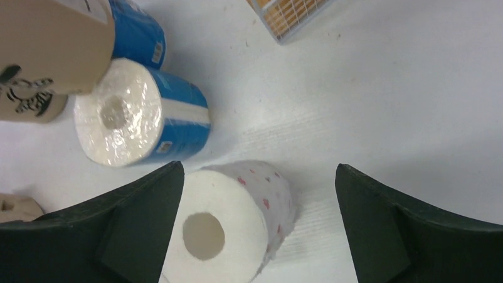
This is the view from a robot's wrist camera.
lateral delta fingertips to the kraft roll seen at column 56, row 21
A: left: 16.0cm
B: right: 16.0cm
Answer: A
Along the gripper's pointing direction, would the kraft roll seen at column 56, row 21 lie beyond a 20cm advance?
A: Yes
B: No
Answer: B
